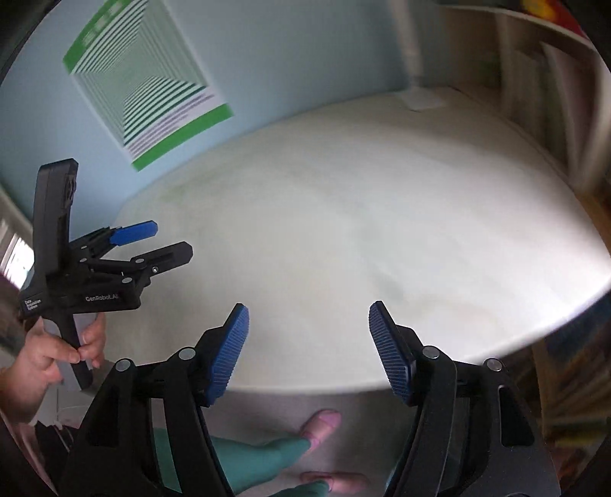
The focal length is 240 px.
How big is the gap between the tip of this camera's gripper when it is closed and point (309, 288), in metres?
0.144

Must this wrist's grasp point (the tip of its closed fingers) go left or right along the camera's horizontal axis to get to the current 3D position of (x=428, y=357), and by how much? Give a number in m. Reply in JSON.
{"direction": "right", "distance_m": 0.042}

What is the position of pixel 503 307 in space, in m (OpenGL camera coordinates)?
(0.204, -0.061, -0.175)

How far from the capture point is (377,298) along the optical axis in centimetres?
23.8

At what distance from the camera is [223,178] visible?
1.688 feet

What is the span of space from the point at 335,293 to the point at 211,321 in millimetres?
175

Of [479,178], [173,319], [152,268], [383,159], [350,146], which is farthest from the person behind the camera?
[350,146]

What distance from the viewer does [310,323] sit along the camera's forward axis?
24.7 cm

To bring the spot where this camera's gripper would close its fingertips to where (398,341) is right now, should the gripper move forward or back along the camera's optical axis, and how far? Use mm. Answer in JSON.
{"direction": "back", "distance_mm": 49}

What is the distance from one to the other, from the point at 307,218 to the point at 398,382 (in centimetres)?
28.5

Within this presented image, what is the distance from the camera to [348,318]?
236 mm

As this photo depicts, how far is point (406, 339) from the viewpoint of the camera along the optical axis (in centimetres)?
8.2

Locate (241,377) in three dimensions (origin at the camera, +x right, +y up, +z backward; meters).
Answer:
(-0.077, -0.149, -0.233)

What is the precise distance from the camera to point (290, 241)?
32.5 cm

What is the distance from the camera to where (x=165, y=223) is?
20.01 inches

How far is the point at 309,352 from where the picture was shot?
9.01 inches

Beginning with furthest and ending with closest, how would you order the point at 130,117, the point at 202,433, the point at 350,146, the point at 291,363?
the point at 130,117, the point at 350,146, the point at 291,363, the point at 202,433

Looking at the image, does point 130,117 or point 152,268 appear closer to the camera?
point 152,268

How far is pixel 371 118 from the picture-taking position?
1.502 ft

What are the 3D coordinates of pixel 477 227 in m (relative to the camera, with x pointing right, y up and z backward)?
(0.210, 0.027, -0.235)

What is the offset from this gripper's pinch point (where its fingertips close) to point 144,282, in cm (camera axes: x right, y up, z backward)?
(-12.0, 1.2, -0.8)

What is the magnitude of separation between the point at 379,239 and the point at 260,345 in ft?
0.624

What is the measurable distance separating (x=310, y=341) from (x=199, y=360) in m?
0.177

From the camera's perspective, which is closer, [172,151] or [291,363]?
[291,363]

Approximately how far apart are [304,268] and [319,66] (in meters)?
0.557

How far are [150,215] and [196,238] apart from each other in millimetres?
324

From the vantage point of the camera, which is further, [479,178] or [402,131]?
[402,131]
